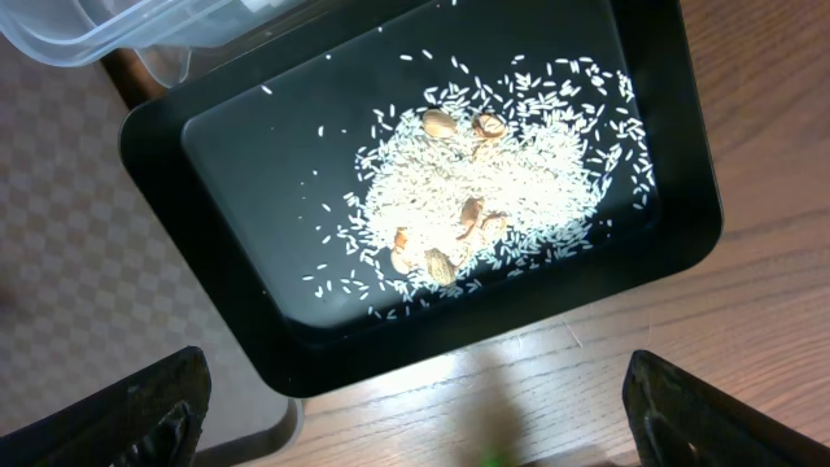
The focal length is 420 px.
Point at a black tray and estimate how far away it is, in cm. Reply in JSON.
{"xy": [223, 148], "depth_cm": 24.6}
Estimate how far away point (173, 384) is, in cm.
8.2
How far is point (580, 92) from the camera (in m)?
0.229
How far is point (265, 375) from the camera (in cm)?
25.2
